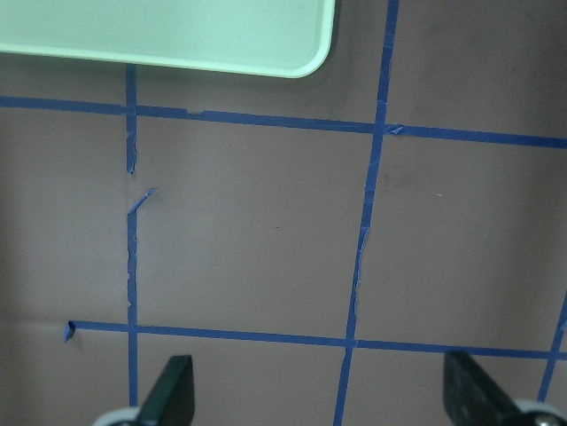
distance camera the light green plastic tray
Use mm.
Around 384 mm.

